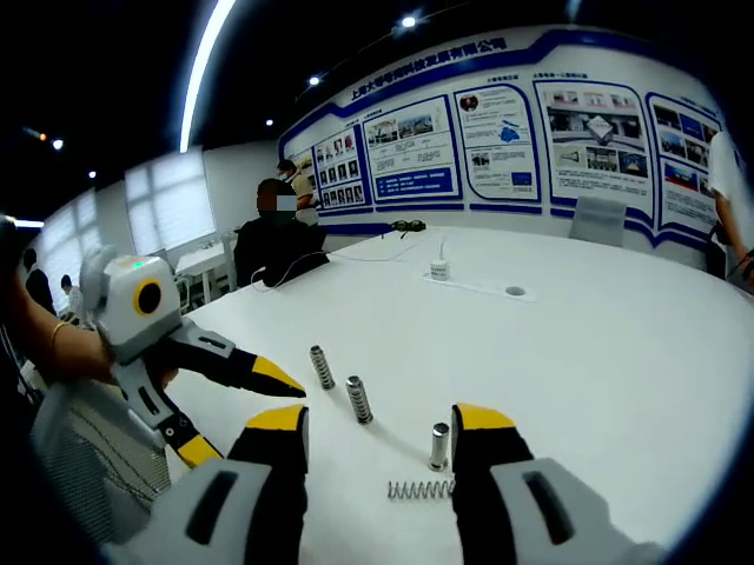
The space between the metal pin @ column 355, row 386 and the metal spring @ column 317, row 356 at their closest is 6.2 centimetres.
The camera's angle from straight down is 69°.
